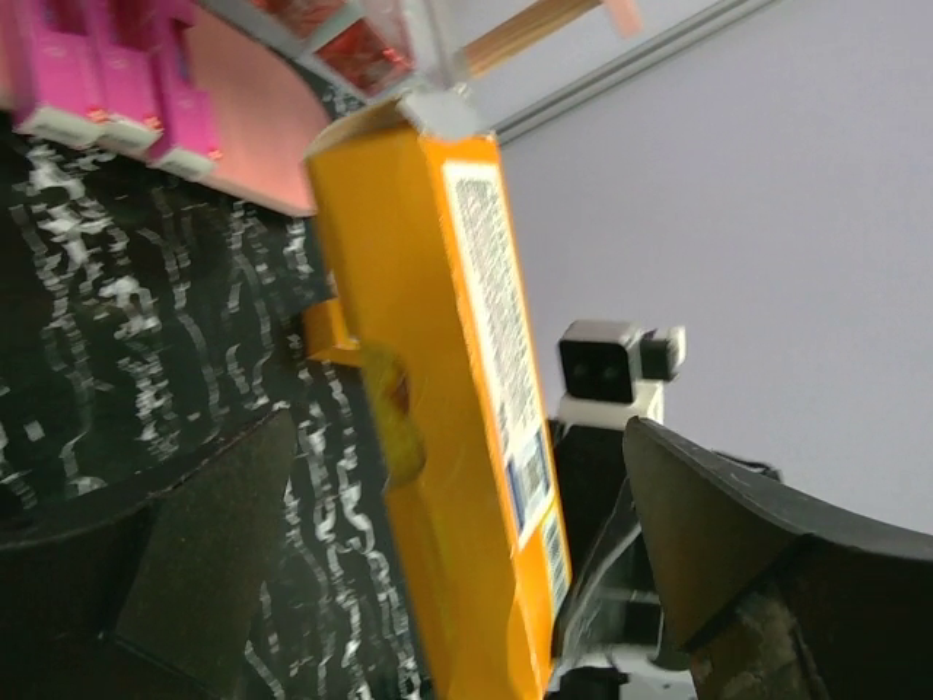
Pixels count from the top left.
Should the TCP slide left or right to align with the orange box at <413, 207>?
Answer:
Left.
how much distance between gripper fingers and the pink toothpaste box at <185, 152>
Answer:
14.5 inches.
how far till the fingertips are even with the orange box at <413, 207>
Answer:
1.9 inches.
